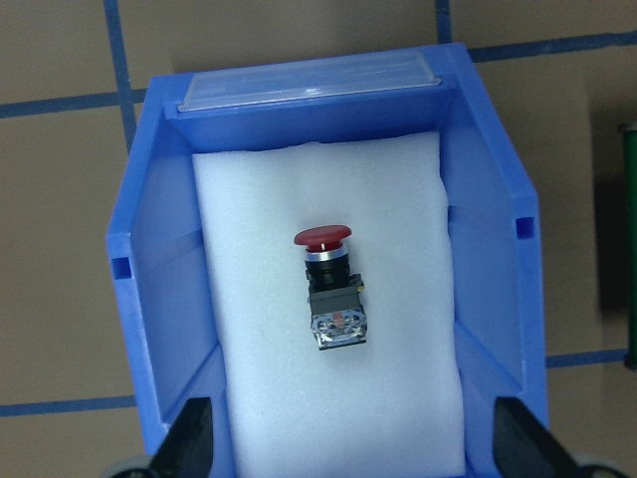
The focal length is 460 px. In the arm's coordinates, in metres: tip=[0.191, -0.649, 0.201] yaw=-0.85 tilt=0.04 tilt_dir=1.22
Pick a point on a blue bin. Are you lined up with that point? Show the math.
Blue bin: pixel (414, 90)
Going straight down, the gripper lands at: (345, 312)
Error right in the image ≈ 0.042 m
Error up in the image ≈ 0.136 m
Image right, in the arm's axes = (cos(yaw), sin(yaw)) = (cos(-0.85), sin(-0.85)) = (0.660, -0.751)
Image up, in the arm's axes = (-sin(yaw), cos(yaw)) = (0.751, 0.660)
Move = error right · image right + error up · image up = 0.042 · (0.660, -0.751) + 0.136 · (0.751, 0.660) = (0.130, 0.058) m
Target = tip + move = (0.191, -0.649) + (0.130, 0.058) = (0.321, -0.591) m
Length of the move = √(0.130² + 0.058²) = 0.142 m
Lined up (within 0.02 m)? 0.142 ≥ 0.02, so no
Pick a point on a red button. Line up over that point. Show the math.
Red button: pixel (323, 238)
Going straight down, the gripper lands at: (345, 312)
Error right in the image ≈ -0.013 m
Error up in the image ≈ 0.049 m
Image right, in the arm's axes = (cos(yaw), sin(yaw)) = (cos(-0.85), sin(-0.85)) = (0.660, -0.751)
Image up, in the arm's axes = (-sin(yaw), cos(yaw)) = (0.751, 0.660)
Move = error right · image right + error up · image up = -0.013 · (0.660, -0.751) + 0.049 · (0.751, 0.660) = (0.028, 0.042) m
Target = tip + move = (0.191, -0.649) + (0.028, 0.042) = (0.219, -0.607) m
Length of the move = √(0.028² + 0.042²) = 0.050 m
Lined up to begin with (within 0.02 m)? 0.050 ≥ 0.02, so no
